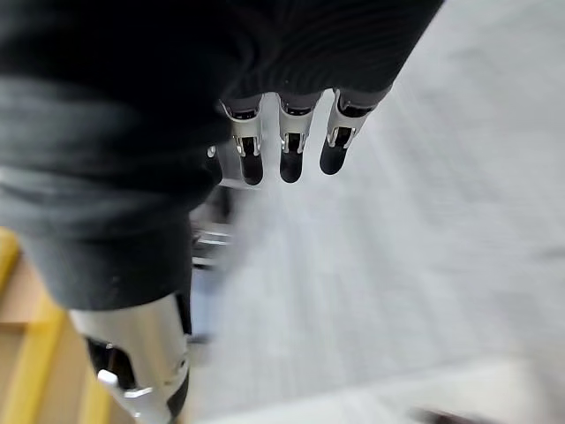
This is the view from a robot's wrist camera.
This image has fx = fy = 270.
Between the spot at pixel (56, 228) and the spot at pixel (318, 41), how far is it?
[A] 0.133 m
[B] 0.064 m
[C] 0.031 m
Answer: [B] 0.064 m
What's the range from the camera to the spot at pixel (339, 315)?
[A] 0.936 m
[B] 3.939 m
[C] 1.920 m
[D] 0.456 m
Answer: [A] 0.936 m
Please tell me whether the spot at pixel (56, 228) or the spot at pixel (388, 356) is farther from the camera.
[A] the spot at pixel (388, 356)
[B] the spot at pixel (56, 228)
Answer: [A] the spot at pixel (388, 356)
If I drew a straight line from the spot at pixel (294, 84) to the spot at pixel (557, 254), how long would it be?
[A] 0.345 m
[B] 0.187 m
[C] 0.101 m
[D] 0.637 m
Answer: [D] 0.637 m
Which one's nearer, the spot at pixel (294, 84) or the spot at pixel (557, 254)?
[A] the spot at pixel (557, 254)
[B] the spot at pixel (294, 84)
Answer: [B] the spot at pixel (294, 84)
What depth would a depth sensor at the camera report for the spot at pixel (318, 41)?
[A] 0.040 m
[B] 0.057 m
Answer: [B] 0.057 m
